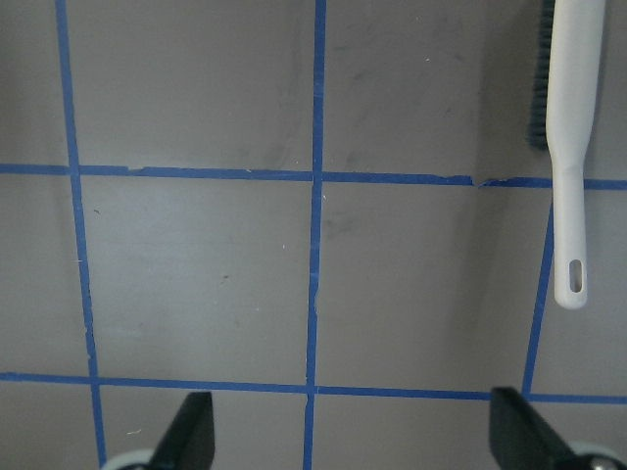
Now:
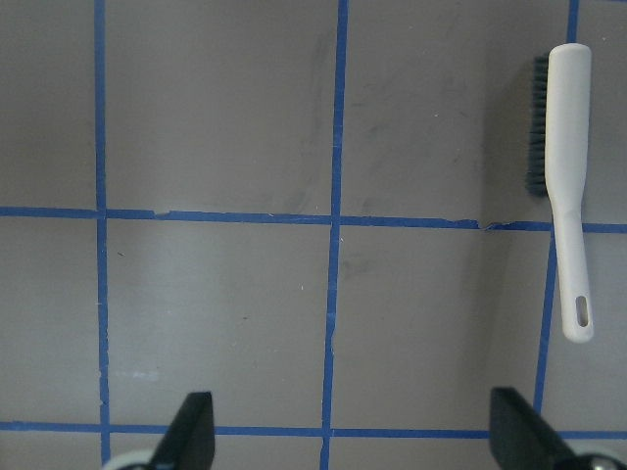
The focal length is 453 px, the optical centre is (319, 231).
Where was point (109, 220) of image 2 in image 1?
[82, 177]
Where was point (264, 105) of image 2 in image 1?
[237, 50]
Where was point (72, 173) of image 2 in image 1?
[42, 127]
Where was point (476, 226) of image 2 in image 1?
[470, 183]
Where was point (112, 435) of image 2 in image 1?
[101, 387]
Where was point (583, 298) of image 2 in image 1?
[578, 262]
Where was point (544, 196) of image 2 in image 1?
[545, 149]
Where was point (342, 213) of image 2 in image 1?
[324, 169]
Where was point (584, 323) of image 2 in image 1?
[577, 288]
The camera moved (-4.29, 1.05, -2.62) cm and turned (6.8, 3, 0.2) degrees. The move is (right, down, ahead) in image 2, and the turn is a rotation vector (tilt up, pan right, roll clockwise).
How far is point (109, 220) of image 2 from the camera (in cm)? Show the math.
Same point in image 1: (82, 177)
Lens distortion: small
Corrected for the turn = (82, 177) rotated by (-6.8, -3, -0.2) degrees = (53, 231)
Shift in x = 53 - 109 = -56 px
Pixels from centre = 53 - 319 = -266 px
Depth = (focal length · move right - pixels from centre · move ahead) / shift = (453 · (-4.29) - (-266) · (-2.62)) / (-56) = (-1943.37 - 696.92) / (-56) = -2640.29 / (-56) = 47.1 cm
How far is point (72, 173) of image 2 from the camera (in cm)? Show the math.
Same point in image 1: (42, 127)
Lens distortion: small
Corrected for the turn = (42, 127) rotated by (-6.8, -3, -0.2) degrees = (14, 181)
Shift in x = 14 - 72 = -58 px
Pixels from centre = 14 - 319 = -305 px
Depth = (focal length · move right - pixels from centre · move ahead) / shift = (453 · (-4.29) - (-305) · (-2.62)) / (-58) = (-1943.37 - 799.1) / (-58) = -2742.47 / (-58) = 47.3 cm
